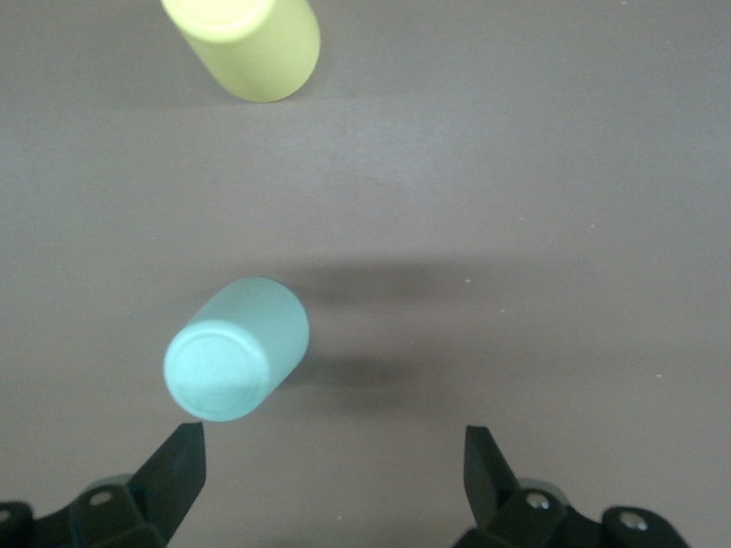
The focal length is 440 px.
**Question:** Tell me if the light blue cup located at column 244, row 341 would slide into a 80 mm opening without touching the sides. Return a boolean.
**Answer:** True

